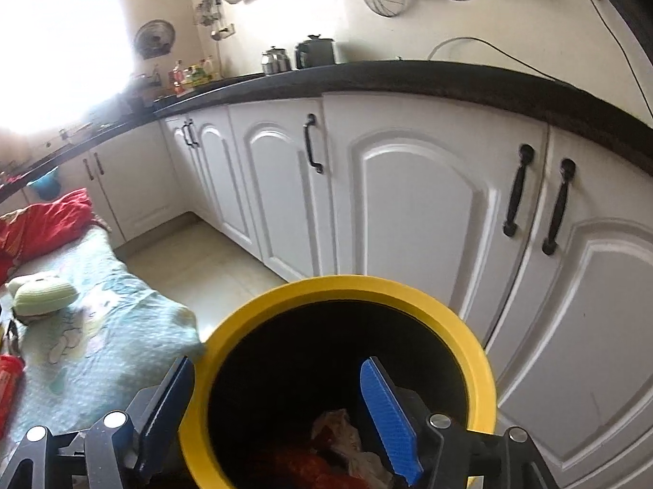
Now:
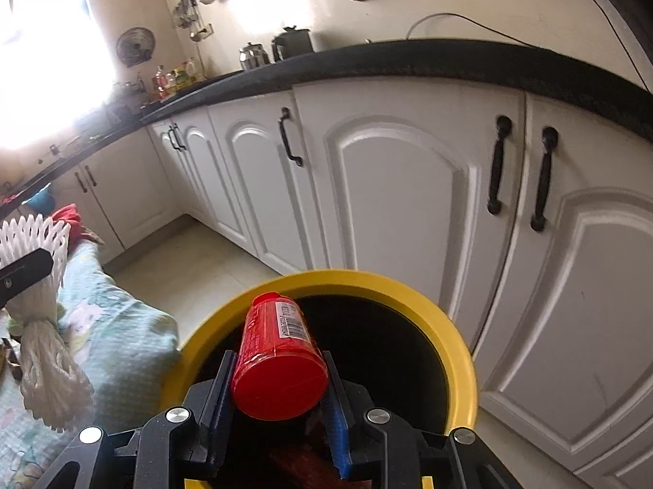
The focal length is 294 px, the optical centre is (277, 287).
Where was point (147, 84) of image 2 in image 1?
[163, 77]
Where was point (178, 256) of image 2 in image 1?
[179, 253]
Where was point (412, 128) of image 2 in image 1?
[438, 147]
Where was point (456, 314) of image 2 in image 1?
hidden
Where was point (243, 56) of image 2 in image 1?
[265, 59]
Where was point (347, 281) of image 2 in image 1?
[372, 288]
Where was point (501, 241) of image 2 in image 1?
[513, 261]
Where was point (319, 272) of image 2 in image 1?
[343, 277]
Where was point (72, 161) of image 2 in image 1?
[82, 147]
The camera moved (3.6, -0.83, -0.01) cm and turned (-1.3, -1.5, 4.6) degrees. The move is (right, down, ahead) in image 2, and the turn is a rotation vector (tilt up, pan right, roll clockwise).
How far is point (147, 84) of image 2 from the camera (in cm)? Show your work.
Same point in image 1: (163, 77)
Lens distortion: too large to triangulate
Depth: about 148.2 cm
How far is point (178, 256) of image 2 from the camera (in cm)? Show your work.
Same point in image 1: (179, 253)
Lens distortion: small
With the camera's turn undone = (179, 253) rotated by (1.3, 1.5, -4.6) degrees = (185, 254)
Parallax in x = 185 - 178 = 7 px, too small to triangulate
Depth: about 145.5 cm
